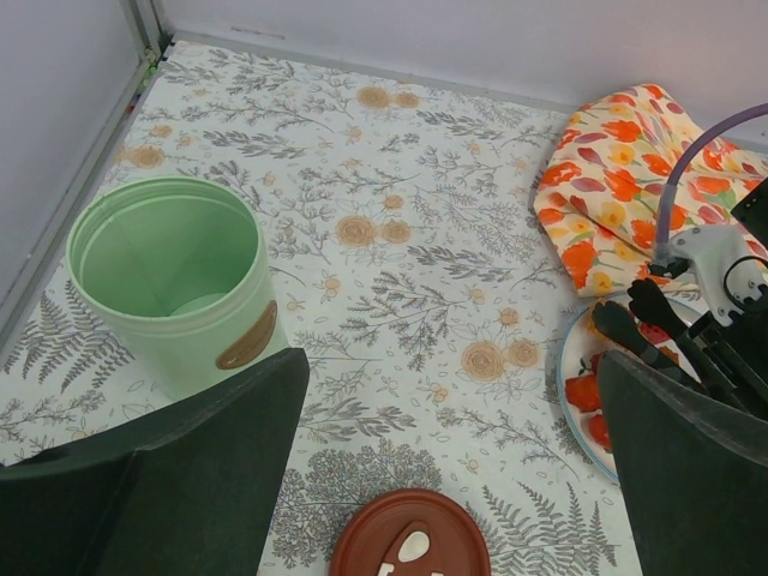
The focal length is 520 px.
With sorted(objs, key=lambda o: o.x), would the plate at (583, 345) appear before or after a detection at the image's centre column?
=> After.
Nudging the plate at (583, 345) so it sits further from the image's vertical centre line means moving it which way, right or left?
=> Right.
